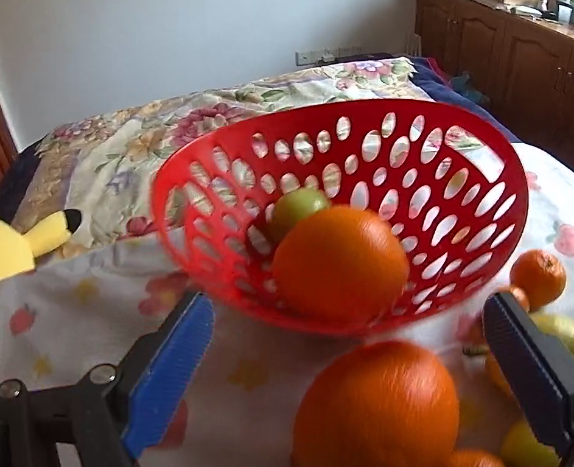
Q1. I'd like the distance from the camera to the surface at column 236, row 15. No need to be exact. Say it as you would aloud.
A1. one thousand seven hundred sixteen millimetres

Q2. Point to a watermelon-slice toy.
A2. not in view

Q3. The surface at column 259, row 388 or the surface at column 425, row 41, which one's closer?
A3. the surface at column 259, row 388

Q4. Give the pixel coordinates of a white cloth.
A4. column 244, row 373

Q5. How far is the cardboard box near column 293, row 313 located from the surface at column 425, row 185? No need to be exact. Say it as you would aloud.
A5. not in the image

